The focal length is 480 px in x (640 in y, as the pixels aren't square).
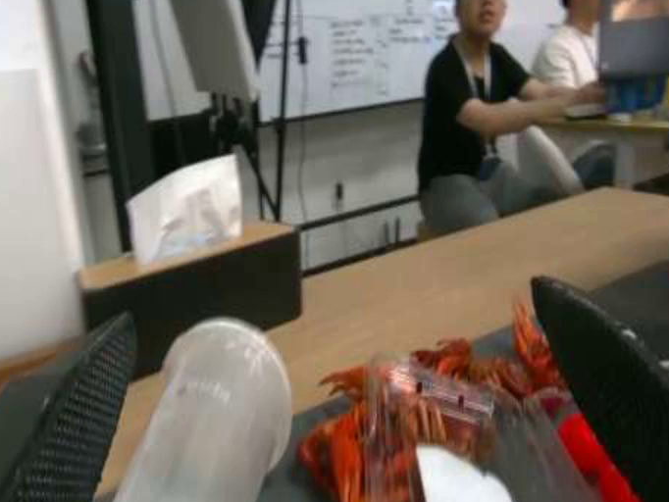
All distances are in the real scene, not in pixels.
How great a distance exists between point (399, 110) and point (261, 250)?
105.17 inches

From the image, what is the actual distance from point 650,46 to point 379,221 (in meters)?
1.839

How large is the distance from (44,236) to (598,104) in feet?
5.283

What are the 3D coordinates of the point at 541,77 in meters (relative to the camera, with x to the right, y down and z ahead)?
(0.889, -0.560, 2.167)

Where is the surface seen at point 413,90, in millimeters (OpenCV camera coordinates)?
(450, -698, 2856)

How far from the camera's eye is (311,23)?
248.3 centimetres

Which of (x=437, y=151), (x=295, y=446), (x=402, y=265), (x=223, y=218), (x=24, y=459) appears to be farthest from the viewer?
(x=437, y=151)

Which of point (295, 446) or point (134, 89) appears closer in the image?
point (295, 446)

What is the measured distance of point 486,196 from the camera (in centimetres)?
188.9

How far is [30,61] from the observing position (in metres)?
0.445

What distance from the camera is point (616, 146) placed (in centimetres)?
153.4

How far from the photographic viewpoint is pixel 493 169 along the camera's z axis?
202.4 centimetres

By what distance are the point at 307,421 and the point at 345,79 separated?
239.8cm

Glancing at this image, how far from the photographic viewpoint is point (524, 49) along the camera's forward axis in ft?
10.538

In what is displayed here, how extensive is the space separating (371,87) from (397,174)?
56.2 centimetres

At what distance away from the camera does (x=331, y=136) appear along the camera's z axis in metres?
2.864

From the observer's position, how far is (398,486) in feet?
0.822

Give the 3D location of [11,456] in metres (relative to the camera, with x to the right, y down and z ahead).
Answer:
(-0.049, 0.023, 0.067)

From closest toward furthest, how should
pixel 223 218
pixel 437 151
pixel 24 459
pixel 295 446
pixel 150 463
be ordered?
pixel 24 459, pixel 150 463, pixel 295 446, pixel 223 218, pixel 437 151

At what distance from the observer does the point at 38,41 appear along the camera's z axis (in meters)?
0.446

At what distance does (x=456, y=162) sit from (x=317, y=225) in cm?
109.6

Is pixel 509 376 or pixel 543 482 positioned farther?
pixel 509 376
